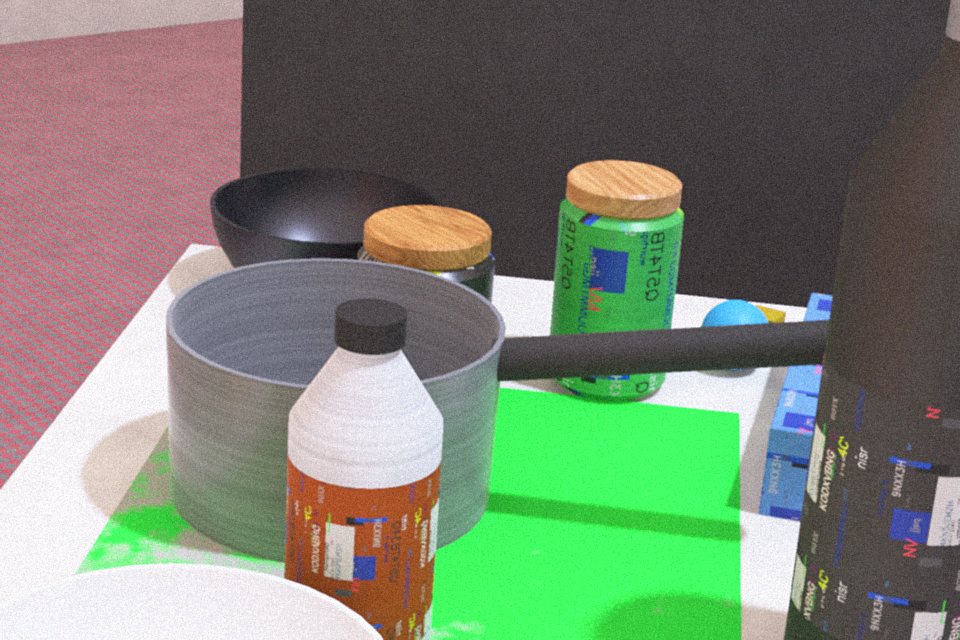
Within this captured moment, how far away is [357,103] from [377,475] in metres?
0.710

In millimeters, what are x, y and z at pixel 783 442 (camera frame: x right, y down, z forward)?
(155, 63, 995)

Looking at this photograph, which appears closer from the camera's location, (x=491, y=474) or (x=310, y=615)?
(x=310, y=615)

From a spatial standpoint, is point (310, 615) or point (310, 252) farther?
point (310, 252)

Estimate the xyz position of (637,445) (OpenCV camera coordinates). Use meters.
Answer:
(0.088, 0.070, 1.080)

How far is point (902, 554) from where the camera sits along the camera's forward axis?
2.626 feet

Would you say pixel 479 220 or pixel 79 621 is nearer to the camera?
pixel 79 621

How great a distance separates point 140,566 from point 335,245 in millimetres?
394

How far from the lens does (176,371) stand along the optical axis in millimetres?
943

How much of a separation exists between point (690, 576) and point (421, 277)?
22.0cm

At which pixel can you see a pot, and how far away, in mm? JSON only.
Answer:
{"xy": [442, 338], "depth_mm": 1044}

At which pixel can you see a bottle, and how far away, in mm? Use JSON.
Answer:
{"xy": [366, 476], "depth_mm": 802}

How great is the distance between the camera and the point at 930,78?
2.507 feet

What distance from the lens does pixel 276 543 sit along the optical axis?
0.933m

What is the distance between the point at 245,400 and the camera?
2.980ft

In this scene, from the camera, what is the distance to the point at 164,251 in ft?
10.146

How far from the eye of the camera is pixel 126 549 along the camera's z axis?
0.938 metres

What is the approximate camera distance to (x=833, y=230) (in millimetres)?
1464

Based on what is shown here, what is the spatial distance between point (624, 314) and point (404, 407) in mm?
322
